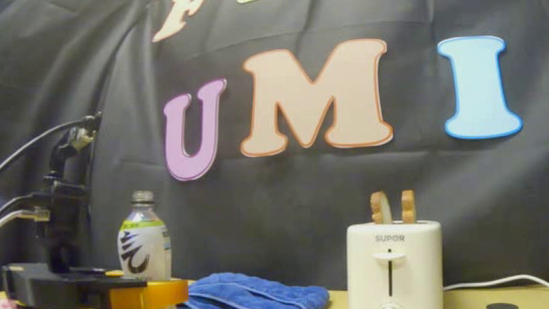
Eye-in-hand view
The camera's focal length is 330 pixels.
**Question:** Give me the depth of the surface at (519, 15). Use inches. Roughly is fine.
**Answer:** The surface at (519, 15) sits about 25 inches away.

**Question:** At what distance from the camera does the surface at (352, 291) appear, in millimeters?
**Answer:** Estimated at 408 millimeters.

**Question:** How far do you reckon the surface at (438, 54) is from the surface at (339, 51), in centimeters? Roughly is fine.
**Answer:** My estimate is 26 centimeters.

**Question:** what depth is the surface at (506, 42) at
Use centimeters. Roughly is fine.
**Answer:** 64 centimeters from the camera.

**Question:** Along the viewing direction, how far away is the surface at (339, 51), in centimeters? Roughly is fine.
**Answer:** Estimated at 85 centimeters.

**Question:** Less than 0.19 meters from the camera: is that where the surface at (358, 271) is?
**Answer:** No.

